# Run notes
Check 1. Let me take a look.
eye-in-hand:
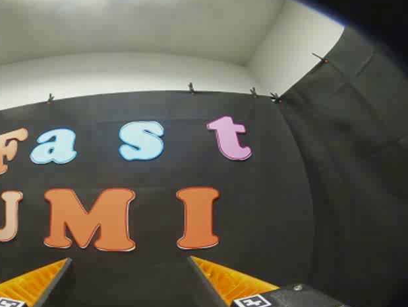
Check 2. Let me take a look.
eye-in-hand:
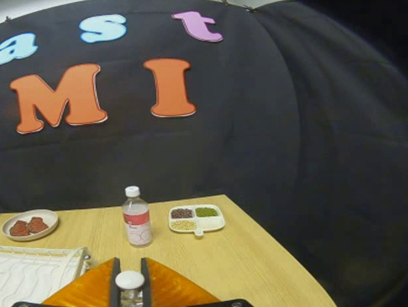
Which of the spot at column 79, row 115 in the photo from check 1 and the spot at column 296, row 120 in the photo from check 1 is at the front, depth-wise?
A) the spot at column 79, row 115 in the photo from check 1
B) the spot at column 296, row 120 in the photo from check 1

A

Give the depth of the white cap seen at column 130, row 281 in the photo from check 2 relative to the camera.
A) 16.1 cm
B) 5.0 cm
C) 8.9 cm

C

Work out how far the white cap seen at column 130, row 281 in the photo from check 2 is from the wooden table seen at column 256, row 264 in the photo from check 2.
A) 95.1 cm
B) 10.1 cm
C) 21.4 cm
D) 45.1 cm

D

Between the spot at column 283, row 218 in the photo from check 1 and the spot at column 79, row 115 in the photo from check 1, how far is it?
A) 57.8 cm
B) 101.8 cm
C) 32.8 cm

B

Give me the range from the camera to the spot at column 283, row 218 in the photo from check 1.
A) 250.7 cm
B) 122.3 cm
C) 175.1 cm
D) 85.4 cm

D

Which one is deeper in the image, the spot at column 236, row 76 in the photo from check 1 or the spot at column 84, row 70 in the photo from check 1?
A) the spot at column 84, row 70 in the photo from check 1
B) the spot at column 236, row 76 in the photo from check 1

B

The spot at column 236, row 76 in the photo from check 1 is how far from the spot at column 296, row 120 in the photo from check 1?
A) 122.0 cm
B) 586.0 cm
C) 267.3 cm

A

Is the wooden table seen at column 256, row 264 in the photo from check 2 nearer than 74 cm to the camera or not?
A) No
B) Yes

B

